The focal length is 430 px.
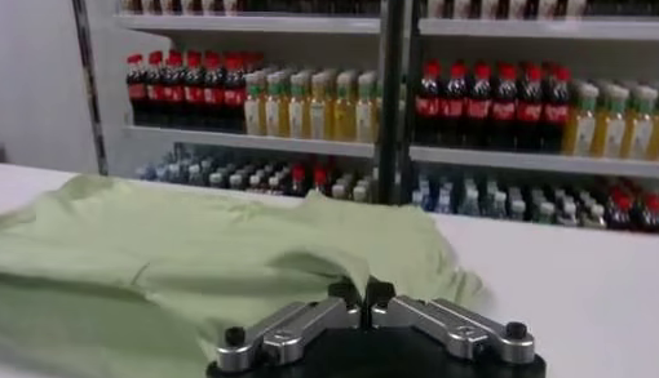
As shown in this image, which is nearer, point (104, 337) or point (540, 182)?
point (104, 337)

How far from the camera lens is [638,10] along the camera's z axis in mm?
1091

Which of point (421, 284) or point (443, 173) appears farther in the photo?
point (443, 173)

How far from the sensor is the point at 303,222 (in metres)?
0.541

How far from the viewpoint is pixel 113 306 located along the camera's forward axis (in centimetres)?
36.1

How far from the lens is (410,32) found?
3.716 ft

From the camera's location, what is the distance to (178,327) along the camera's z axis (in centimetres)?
34.0

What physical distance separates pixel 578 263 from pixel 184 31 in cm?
164.2

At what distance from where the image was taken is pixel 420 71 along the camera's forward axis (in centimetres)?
124.9

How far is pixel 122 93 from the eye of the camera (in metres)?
2.193

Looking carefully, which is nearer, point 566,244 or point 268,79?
point 566,244

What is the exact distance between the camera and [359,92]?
4.288 ft

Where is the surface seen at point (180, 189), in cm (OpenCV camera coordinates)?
(-22.8, 0.0, 67.0)

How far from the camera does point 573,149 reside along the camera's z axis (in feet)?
3.832

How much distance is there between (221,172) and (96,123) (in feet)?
1.420

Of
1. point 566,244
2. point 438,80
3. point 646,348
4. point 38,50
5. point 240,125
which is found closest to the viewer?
point 646,348

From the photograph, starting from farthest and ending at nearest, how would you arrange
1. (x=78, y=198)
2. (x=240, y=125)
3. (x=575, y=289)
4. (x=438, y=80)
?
1. (x=240, y=125)
2. (x=438, y=80)
3. (x=78, y=198)
4. (x=575, y=289)

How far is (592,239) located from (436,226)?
0.191m

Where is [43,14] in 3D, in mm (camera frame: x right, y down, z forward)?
(-1411, -860, 2192)

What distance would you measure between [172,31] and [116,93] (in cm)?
69.5

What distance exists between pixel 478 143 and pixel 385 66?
0.361 metres

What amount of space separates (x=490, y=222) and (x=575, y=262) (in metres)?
0.123

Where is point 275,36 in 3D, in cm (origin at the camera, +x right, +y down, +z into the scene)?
(-19.3, -55.3, 157.7)
